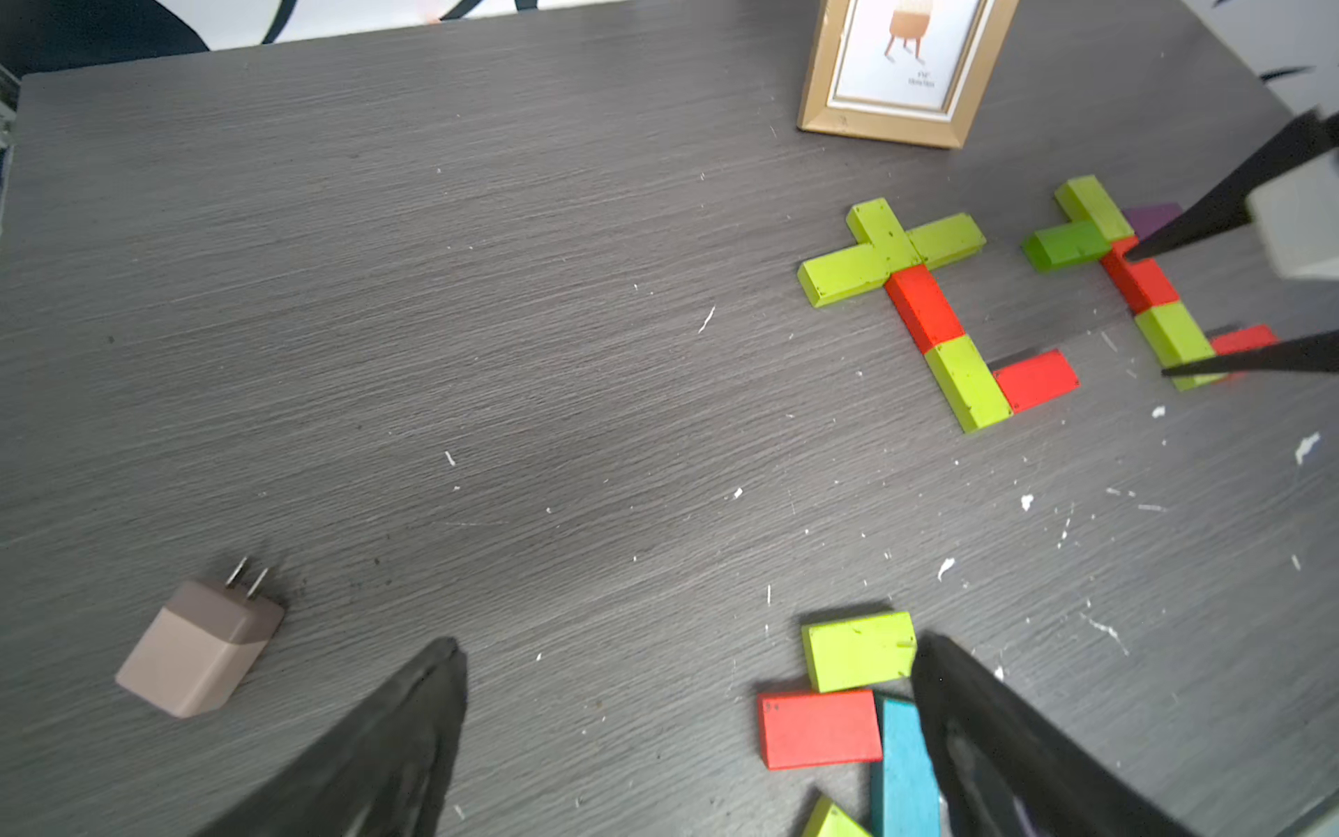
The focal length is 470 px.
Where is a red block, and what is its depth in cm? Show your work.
Position in the image: (816, 727)
Edges: (761, 733), (876, 723)
Size in the image = sqrt((876 - 761)^2 + (733 - 723)^2) = 115 px
True size: about 6.0 cm
Depth = focal length * true size / size in the image = 470 * 6.0 / 115 = 24.5 cm
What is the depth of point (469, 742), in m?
0.237
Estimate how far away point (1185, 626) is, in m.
0.287
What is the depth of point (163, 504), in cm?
26.3
